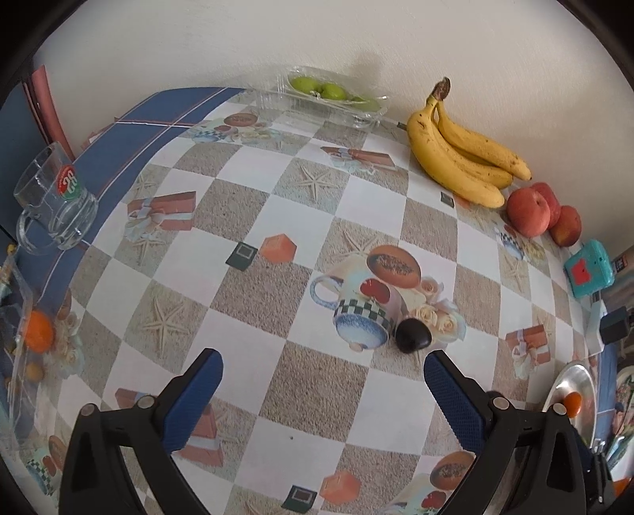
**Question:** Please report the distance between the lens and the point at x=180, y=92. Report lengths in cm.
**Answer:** It's 33.1 centimeters away.

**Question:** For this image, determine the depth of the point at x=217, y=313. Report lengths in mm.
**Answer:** Around 174 millimeters.

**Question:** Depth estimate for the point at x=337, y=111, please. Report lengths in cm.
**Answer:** 23.1 centimeters from the camera.

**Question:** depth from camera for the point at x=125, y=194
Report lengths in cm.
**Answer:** Maybe 20.9 centimeters.

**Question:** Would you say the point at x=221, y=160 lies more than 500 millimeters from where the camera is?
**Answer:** no

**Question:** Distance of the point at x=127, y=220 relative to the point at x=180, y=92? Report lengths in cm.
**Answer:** About 36.3 centimeters, straight-line.

